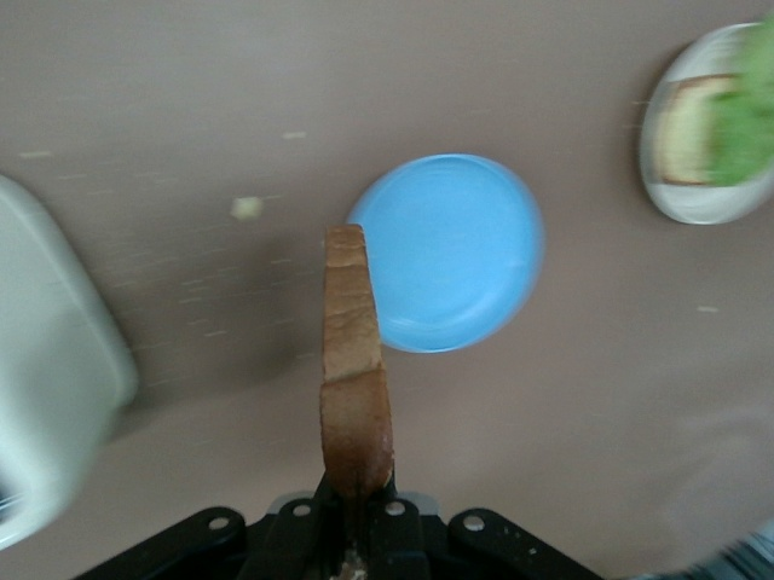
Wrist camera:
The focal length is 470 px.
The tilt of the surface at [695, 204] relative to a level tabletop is 13 degrees.
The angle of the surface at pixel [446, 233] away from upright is 89 degrees.
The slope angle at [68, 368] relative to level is 89 degrees.
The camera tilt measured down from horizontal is 65 degrees.
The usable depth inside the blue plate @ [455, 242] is 15mm.
